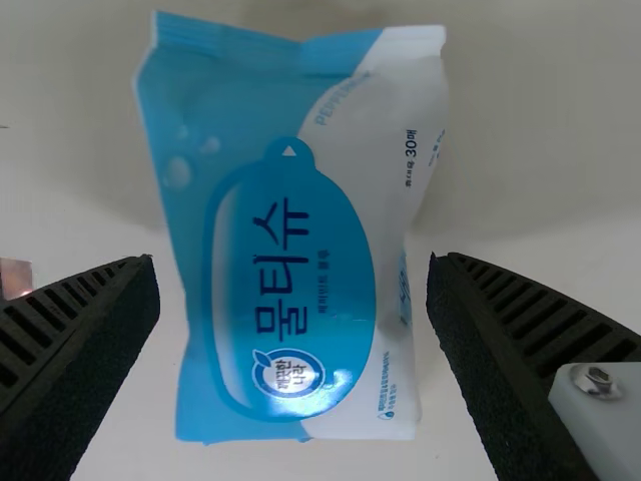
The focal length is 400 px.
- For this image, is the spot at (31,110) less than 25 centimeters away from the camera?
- yes
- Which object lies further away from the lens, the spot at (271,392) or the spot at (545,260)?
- the spot at (545,260)
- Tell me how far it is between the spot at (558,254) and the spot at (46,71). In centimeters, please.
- 20.7 centimeters
